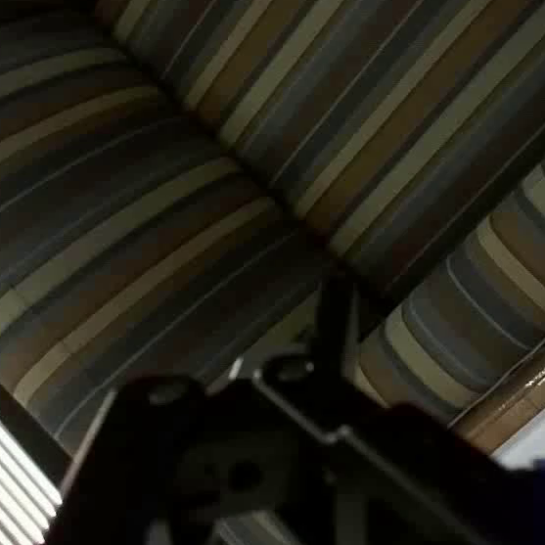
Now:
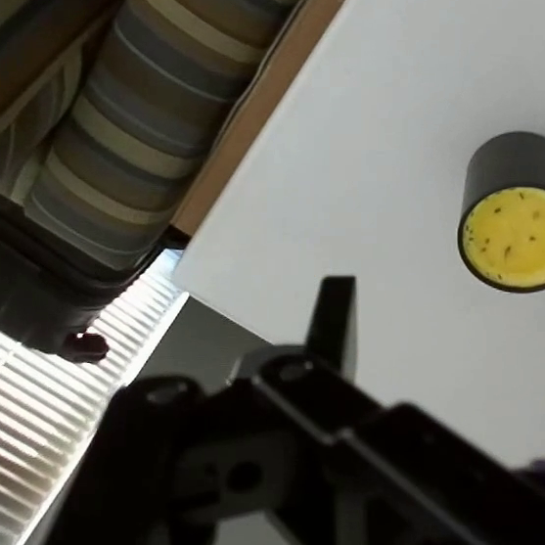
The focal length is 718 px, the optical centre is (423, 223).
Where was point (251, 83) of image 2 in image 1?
hidden
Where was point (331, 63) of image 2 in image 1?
hidden
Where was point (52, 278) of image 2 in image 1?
hidden
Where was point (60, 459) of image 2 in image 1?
out of view
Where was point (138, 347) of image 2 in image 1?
out of view
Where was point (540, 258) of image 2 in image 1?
out of view
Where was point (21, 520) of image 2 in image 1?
out of view
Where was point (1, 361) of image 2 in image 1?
out of view
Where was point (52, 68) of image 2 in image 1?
hidden
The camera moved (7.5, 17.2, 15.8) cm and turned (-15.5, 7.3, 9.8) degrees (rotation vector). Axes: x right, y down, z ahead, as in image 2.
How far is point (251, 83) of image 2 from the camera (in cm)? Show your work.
Match in image 1: hidden, so can't triangulate
Depth ≈ 63.7 cm
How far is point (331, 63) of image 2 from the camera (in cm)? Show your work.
Match in image 1: hidden, so can't triangulate
Depth ≈ 56.6 cm
